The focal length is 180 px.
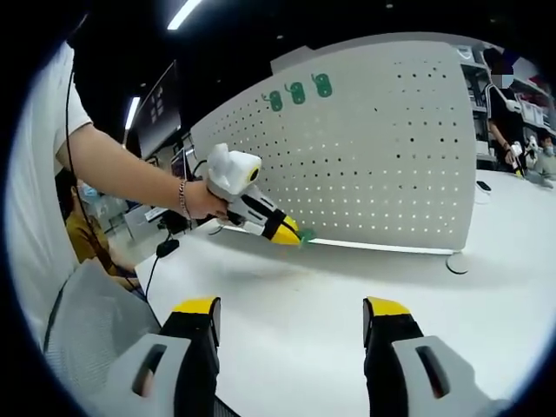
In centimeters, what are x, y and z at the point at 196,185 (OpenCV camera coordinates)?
(-15.4, -4.7, 28.0)

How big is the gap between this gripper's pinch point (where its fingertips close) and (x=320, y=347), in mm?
123

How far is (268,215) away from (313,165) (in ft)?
0.420

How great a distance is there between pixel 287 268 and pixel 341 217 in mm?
145

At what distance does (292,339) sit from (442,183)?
0.321 metres

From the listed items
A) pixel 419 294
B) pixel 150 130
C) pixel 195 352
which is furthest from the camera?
pixel 150 130

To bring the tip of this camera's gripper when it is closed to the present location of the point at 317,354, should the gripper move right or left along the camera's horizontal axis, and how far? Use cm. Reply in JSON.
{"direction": "right", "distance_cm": 2.4}

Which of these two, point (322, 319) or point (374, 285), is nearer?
point (322, 319)

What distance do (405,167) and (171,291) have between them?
0.525 metres

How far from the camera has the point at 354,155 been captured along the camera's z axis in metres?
0.286

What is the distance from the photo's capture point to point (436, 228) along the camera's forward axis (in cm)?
24.6

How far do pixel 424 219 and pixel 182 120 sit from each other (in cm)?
84.2

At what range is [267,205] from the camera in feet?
1.055

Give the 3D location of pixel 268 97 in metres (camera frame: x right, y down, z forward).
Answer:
(-0.040, -0.236, 0.321)

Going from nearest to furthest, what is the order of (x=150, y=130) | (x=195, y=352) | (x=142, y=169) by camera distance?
(x=195, y=352)
(x=142, y=169)
(x=150, y=130)

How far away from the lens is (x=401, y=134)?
0.737ft

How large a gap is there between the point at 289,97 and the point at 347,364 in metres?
0.421

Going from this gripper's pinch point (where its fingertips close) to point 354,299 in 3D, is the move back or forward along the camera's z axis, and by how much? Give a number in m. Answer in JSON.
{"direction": "forward", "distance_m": 0.111}

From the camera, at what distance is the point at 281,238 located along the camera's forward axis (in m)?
0.292

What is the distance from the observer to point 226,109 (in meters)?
0.394

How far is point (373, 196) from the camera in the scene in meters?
0.297

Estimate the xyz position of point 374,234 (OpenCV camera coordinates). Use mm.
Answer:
(166, 42, 324)

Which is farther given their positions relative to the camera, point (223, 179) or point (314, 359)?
point (223, 179)

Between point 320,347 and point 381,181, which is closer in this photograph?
point 320,347

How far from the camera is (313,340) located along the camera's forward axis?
0.190m

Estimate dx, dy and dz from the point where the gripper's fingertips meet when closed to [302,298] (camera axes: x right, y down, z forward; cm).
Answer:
(1.1, 7.9, 14.0)

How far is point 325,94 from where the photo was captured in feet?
0.858
